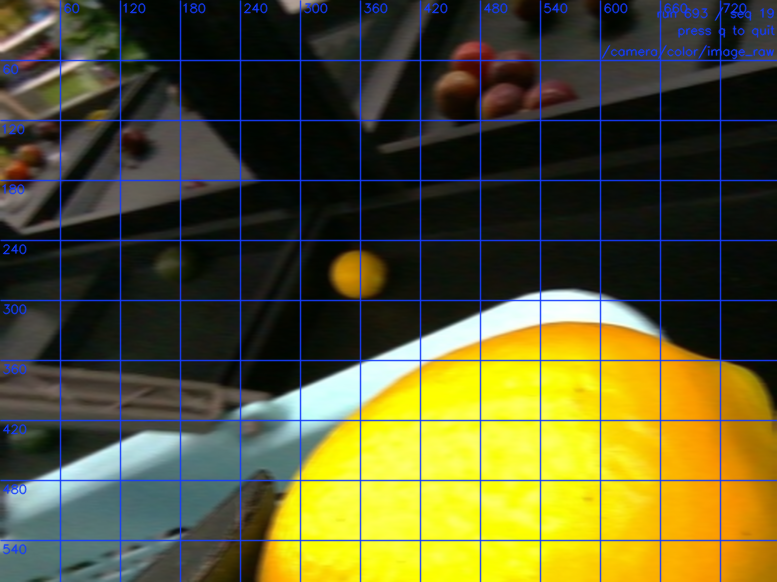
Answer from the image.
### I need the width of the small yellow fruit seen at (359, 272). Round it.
about 3 in

